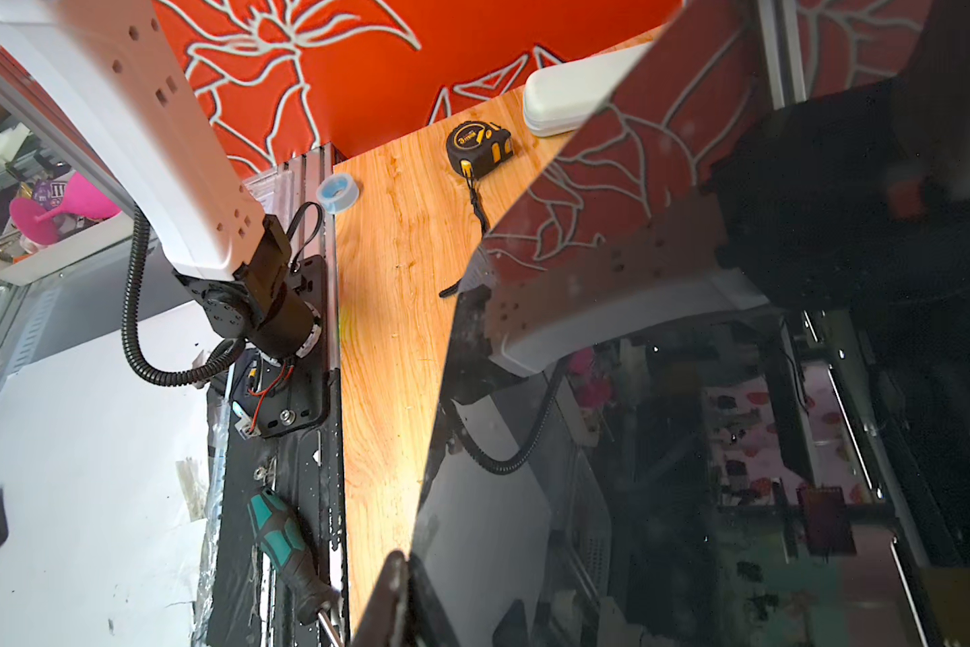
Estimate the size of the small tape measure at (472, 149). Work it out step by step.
Actual size ~ 6.7 cm
Edge pixels: (452, 166), (500, 127)
Size in the image = sqrt((500 - 452)**2 + (166 - 127)**2) = 62 px
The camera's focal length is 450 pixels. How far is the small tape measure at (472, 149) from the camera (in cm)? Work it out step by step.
Depth = focal length * actual size / size in the image = 450 * 6.7 / 62 = 48.6 cm
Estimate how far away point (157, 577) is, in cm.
39.3
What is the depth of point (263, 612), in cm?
34.9
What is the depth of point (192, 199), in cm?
29.0
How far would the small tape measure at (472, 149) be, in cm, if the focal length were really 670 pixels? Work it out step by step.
Depth = focal length * actual size / size in the image = 670 * 6.7 / 62 = 72.4 cm
